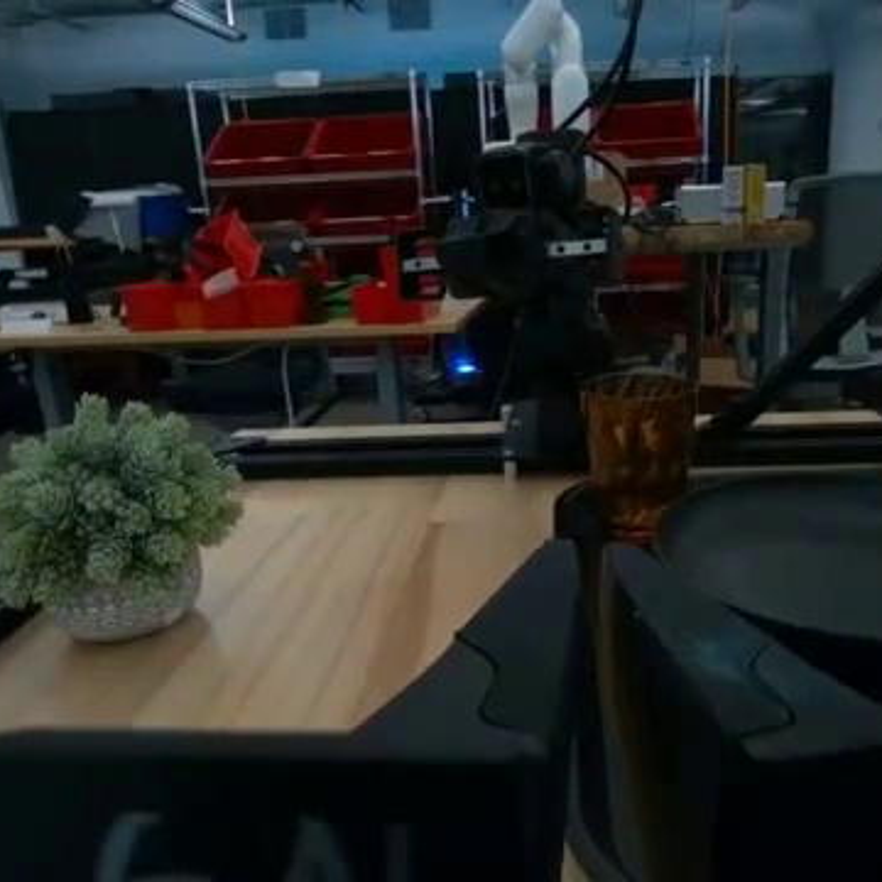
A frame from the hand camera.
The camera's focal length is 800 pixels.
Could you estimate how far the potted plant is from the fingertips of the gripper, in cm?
41 centimeters.
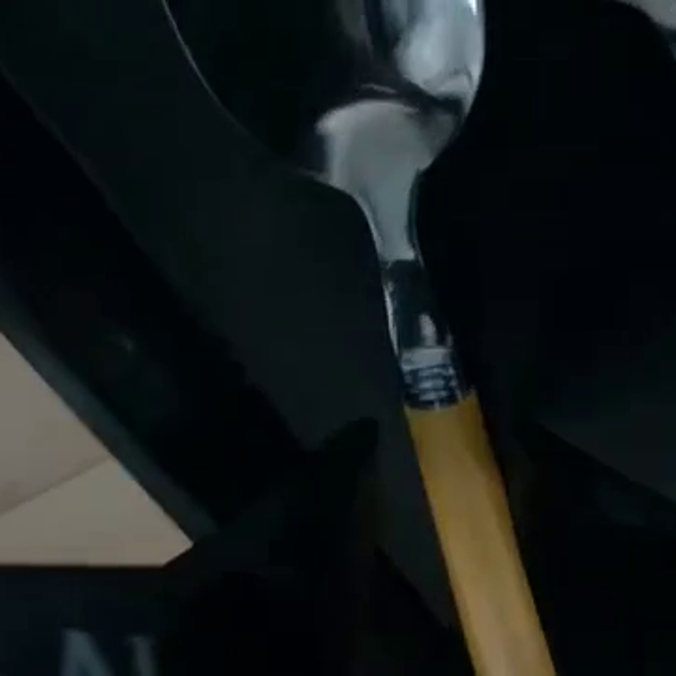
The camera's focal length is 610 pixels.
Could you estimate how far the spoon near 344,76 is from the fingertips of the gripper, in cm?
6 centimeters.
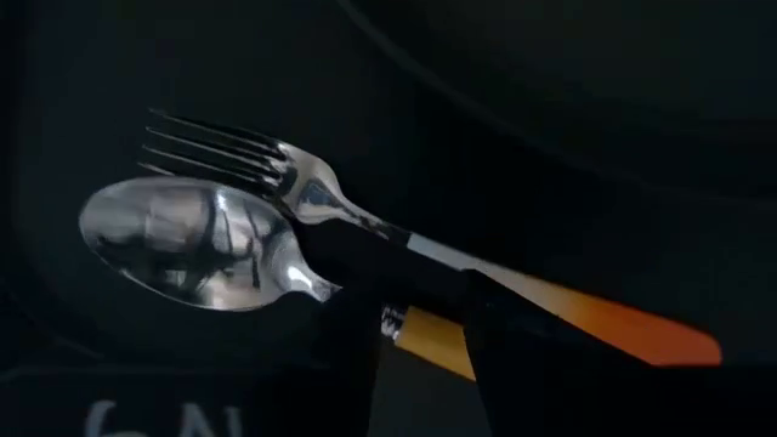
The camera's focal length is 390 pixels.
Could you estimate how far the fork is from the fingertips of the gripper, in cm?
8 centimeters.
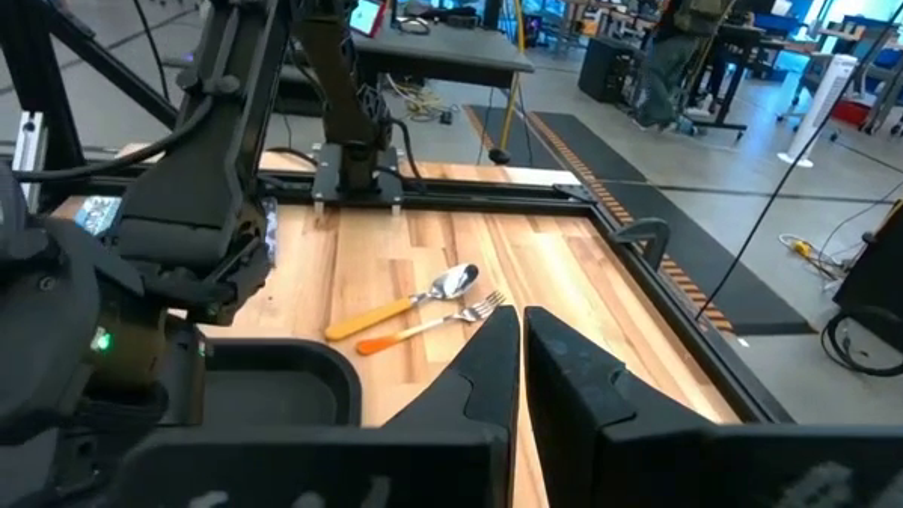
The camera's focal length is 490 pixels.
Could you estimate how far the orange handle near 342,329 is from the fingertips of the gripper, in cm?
41 centimeters.
